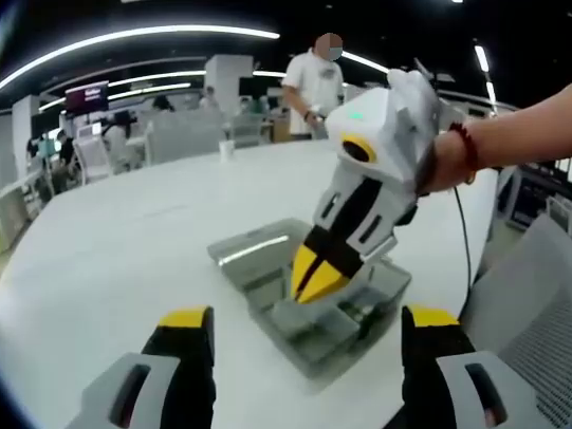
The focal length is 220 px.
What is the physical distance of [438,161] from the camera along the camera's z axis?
16.2 centimetres

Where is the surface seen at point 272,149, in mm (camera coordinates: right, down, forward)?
(-76, -346, 1165)

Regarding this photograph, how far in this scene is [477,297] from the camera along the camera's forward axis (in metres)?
0.217

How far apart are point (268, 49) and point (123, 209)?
525.6 cm

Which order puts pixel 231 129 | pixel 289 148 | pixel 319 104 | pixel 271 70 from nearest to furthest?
pixel 289 148 < pixel 319 104 < pixel 231 129 < pixel 271 70

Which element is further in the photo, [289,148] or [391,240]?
[289,148]

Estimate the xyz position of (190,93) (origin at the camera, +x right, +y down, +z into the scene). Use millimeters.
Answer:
(-2304, -2823, 4422)

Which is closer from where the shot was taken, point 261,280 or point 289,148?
point 261,280

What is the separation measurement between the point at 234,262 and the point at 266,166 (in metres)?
0.609

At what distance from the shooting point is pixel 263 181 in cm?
69.1

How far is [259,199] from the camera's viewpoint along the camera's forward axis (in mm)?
564

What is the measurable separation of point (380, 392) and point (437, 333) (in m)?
0.146

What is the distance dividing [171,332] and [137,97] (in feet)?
19.081

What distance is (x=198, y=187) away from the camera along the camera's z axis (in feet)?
2.131

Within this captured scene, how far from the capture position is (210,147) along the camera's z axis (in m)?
1.277

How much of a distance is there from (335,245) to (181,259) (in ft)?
0.904

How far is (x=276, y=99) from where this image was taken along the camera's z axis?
419.3 cm

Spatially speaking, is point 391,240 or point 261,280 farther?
point 261,280

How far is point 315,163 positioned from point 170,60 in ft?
16.784

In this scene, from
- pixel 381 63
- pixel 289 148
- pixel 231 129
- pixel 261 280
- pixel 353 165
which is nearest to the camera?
pixel 353 165

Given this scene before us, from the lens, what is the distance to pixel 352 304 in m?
0.212

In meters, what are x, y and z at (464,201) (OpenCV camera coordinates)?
(0.576, -0.042, 0.559)

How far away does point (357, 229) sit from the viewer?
0.175m
